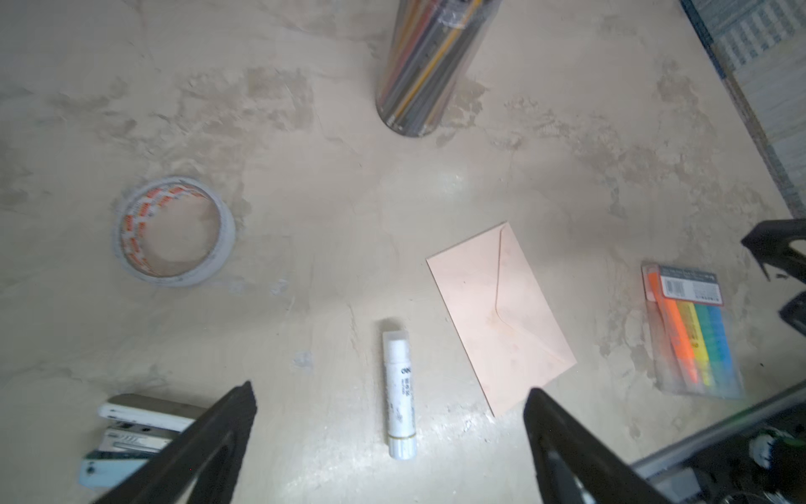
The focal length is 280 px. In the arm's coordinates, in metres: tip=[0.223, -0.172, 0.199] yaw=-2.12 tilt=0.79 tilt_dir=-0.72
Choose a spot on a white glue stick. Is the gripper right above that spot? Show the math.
White glue stick: pixel (396, 338)
Going straight down, the gripper lands at: (350, 364)
Offset right in the image ≈ 0.040 m
Offset up in the image ≈ 0.022 m
Image right, in the arm's axes = (cos(yaw), sin(yaw)) = (cos(-2.12), sin(-2.12)) = (-0.522, -0.853)
Image up, in the arm's axes = (-sin(yaw), cos(yaw)) = (0.853, -0.522)
Move = offset right × image right + offset up × image up = 0.040 × (-0.522, -0.853) + 0.022 × (0.853, -0.522) = (-0.002, -0.046) m
Goal = tip + move = (0.223, -0.172) + (-0.002, -0.046) = (0.221, -0.218) m
Length of the move = √((-0.002)² + (-0.046)²) = 0.046 m
Lined up (within 0.02 m)? 0.046 ≥ 0.02, so no
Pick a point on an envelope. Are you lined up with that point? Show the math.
Envelope: pixel (513, 340)
Going straight down, the gripper lands at: (350, 364)
Offset right in the image ≈ 0.172 m
Offset up in the image ≈ 0.020 m
Image right, in the arm's axes = (cos(yaw), sin(yaw)) = (cos(-2.12), sin(-2.12)) = (-0.522, -0.853)
Image up, in the arm's axes = (-sin(yaw), cos(yaw)) = (0.853, -0.522)
Move = offset right × image right + offset up × image up = 0.172 × (-0.522, -0.853) + 0.020 × (0.853, -0.522) = (-0.073, -0.157) m
Goal = tip + move = (0.223, -0.172) + (-0.073, -0.157) = (0.150, -0.329) m
Length of the move = √((-0.073)² + (-0.157)²) = 0.173 m
Lined up (within 0.02 m)? 0.173 ≥ 0.02, so no
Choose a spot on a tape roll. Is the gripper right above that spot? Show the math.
Tape roll: pixel (160, 191)
Going straight down, the gripper lands at: (350, 364)
Offset right in the image ≈ -0.178 m
Offset up in the image ≈ 0.143 m
Image right, in the arm's axes = (cos(yaw), sin(yaw)) = (cos(-2.12), sin(-2.12)) = (-0.522, -0.853)
Image up, in the arm's axes = (-sin(yaw), cos(yaw)) = (0.853, -0.522)
Move = offset right × image right + offset up × image up = -0.178 × (-0.522, -0.853) + 0.143 × (0.853, -0.522) = (0.215, 0.077) m
Goal = tip + move = (0.223, -0.172) + (0.215, 0.077) = (0.438, -0.095) m
Length of the move = √(0.215² + 0.077²) = 0.228 m
Lined up (within 0.02 m)? 0.228 ≥ 0.02, so no
